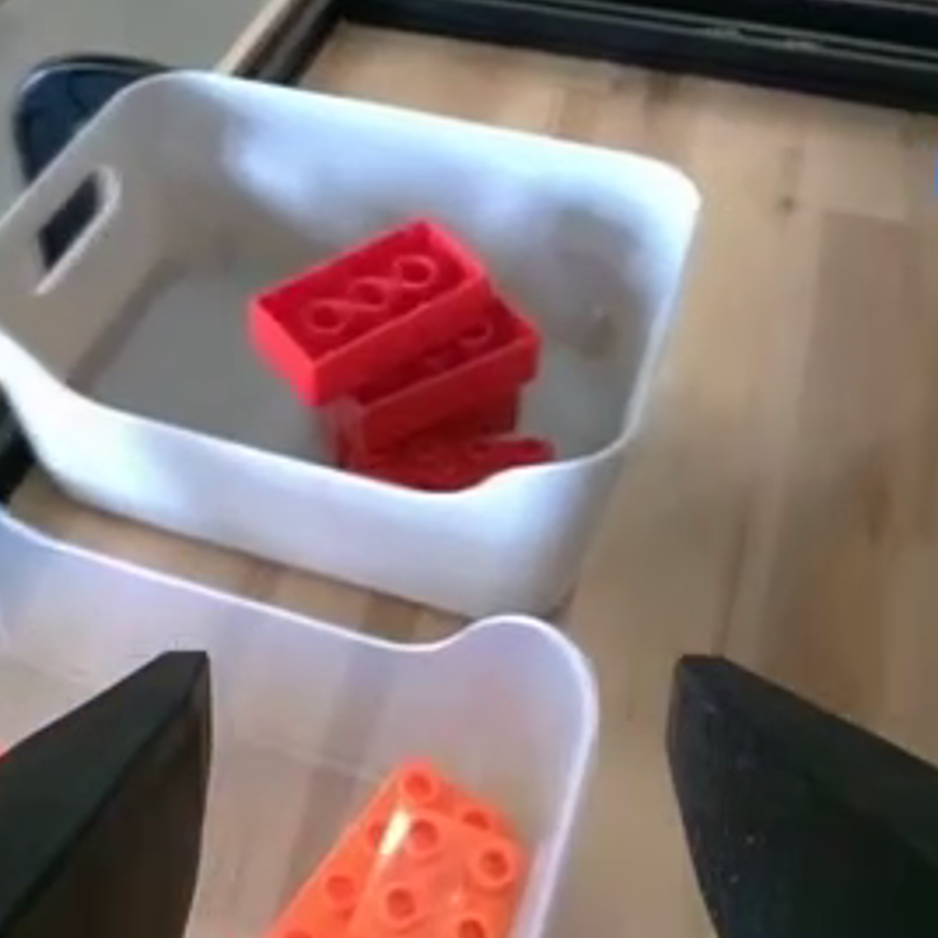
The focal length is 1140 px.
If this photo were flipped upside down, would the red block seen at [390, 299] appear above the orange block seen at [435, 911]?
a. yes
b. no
b

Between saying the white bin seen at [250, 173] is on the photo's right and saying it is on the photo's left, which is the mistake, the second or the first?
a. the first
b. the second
a

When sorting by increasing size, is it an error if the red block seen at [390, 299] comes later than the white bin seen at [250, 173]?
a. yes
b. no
a

